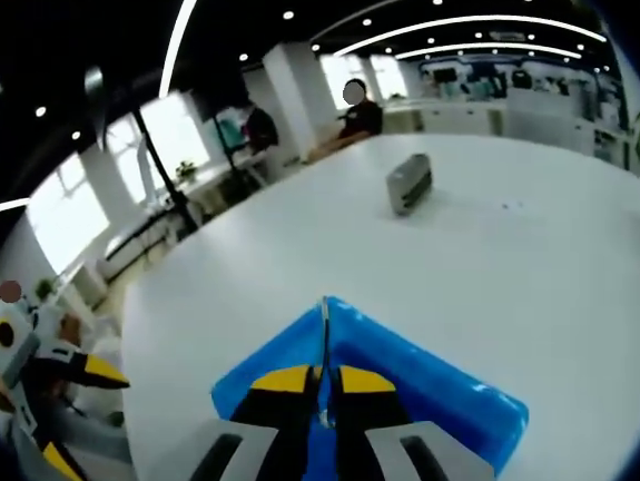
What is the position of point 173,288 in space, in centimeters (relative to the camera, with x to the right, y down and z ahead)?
(-28.7, 9.1, 38.9)

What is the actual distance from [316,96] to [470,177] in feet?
12.168

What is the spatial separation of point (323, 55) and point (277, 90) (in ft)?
5.274

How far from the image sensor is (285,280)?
12.11 inches

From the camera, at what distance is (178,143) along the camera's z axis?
3198 millimetres

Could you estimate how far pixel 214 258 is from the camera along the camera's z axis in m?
0.436

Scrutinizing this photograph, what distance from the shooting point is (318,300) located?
25.8 centimetres

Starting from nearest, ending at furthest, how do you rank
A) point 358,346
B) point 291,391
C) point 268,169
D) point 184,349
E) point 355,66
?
1. point 291,391
2. point 358,346
3. point 184,349
4. point 268,169
5. point 355,66

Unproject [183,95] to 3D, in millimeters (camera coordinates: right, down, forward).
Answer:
(-2341, -2527, 2980)

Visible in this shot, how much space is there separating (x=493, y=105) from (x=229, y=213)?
8.617 ft

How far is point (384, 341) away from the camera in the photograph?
0.137 metres

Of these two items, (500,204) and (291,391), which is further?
(500,204)

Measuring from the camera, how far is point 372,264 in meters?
0.281

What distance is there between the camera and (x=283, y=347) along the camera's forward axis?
162mm

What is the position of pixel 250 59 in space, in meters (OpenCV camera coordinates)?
(-1.242, -3.287, 3.203)

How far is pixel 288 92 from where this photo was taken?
326.3 cm

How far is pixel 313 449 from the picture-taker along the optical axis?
0.389ft

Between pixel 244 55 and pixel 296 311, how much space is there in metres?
4.443

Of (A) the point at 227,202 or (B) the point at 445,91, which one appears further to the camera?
(B) the point at 445,91

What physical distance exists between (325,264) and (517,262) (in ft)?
0.799

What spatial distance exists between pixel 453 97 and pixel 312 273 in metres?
5.237

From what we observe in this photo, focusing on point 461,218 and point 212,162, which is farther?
point 212,162

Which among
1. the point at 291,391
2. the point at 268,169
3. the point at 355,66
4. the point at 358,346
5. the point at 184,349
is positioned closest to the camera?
the point at 291,391
